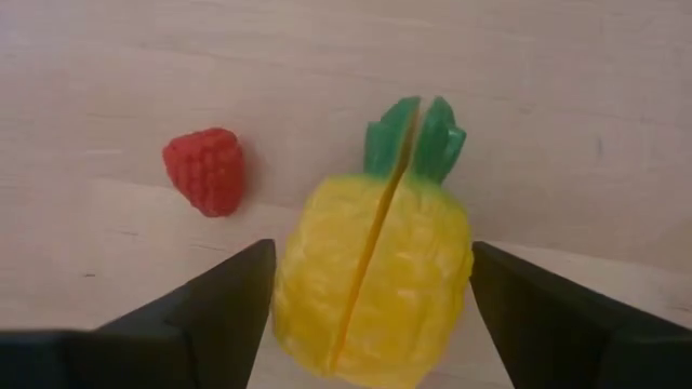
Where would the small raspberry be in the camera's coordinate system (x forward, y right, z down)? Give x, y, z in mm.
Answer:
[105, -42, -7]
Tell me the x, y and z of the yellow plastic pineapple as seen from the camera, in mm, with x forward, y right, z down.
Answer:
[81, 7, 19]
